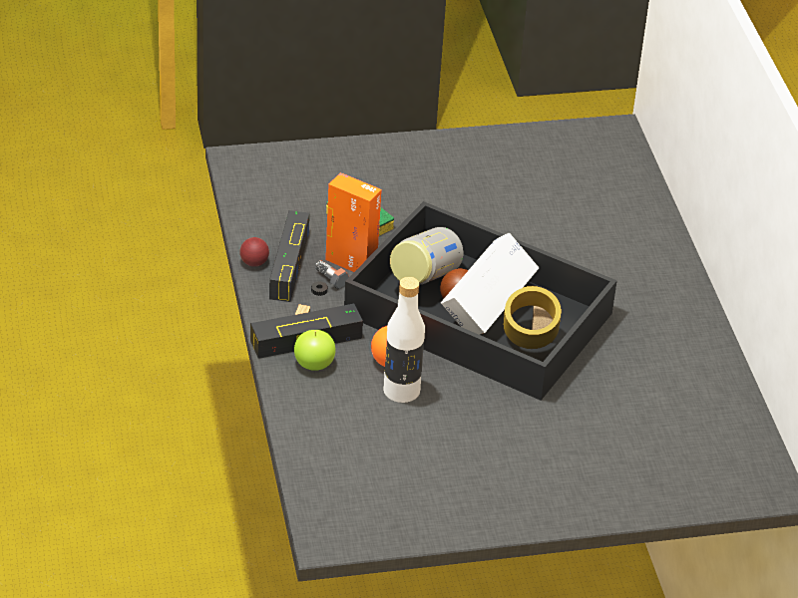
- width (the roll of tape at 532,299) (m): 0.09
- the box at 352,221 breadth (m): 0.09
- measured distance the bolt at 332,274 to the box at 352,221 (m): 0.10
